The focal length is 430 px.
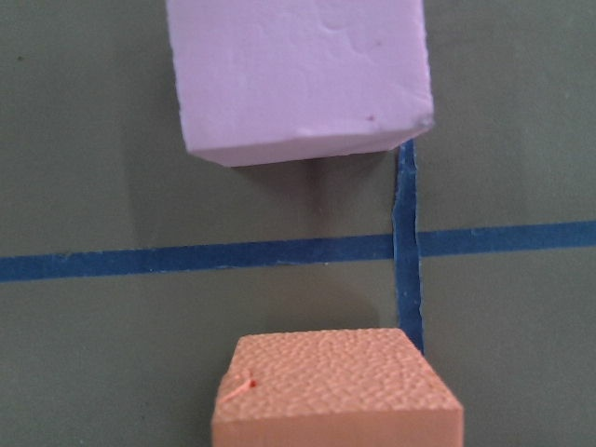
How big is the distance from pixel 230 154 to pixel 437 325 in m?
0.107

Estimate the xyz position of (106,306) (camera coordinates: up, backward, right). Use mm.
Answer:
(-32, -171, -76)

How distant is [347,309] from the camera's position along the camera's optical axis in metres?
0.170

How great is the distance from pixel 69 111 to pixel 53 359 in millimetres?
99

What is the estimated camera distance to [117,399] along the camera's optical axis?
17.4 centimetres

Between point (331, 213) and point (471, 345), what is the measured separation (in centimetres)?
7.6

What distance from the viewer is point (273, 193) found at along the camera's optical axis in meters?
0.167

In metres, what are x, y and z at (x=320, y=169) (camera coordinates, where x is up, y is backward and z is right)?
(0.021, -0.166, 0.009)

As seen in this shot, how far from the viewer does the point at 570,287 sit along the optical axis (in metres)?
0.169

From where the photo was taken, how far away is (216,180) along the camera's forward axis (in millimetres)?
167

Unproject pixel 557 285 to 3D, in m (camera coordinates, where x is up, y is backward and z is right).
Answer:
(-0.023, -0.169, 0.101)

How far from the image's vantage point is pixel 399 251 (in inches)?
6.62

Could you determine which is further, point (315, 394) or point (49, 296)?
point (49, 296)

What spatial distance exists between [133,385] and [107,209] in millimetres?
71

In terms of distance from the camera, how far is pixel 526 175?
16.5 centimetres

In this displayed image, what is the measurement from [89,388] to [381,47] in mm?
166

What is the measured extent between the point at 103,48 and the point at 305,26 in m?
0.097

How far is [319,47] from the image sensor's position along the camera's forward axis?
106 millimetres

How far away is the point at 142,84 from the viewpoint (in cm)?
16.4

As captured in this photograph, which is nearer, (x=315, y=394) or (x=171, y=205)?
(x=315, y=394)

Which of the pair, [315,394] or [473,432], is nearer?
[315,394]
